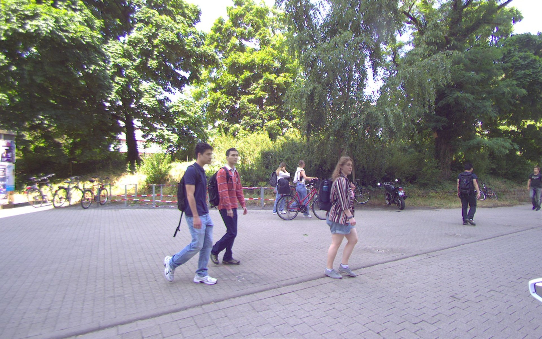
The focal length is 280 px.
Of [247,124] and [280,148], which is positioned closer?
[280,148]

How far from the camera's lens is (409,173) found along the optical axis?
15173 millimetres

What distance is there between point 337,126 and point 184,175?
7.68 m

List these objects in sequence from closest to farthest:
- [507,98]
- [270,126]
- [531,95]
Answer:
1. [507,98]
2. [531,95]
3. [270,126]

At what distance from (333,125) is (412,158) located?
732 centimetres

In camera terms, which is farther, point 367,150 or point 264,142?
point 264,142

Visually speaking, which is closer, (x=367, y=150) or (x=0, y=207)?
(x=0, y=207)

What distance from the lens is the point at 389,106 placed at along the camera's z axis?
9629mm

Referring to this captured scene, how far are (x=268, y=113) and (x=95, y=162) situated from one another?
12736 mm

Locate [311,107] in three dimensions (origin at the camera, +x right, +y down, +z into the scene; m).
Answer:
(1.38, -2.21, 10.00)

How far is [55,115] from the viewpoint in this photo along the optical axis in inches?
476

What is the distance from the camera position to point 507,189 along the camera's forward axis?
16.5 metres

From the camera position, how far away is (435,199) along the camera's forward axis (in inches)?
530

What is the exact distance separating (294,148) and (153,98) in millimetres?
7791

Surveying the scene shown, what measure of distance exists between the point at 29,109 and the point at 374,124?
563 inches

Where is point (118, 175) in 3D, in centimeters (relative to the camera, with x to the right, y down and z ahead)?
(-762, 18, 1376)

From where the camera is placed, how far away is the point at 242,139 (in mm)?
16919

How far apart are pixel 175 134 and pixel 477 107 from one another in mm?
15865

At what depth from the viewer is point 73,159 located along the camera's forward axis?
16087mm

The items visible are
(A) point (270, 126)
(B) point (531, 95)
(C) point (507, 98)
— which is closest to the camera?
(C) point (507, 98)

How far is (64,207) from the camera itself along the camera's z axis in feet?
29.4

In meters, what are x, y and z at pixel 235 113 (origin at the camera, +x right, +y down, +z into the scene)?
(-3.89, -5.72, 28.64)

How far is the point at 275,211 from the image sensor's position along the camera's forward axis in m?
8.21
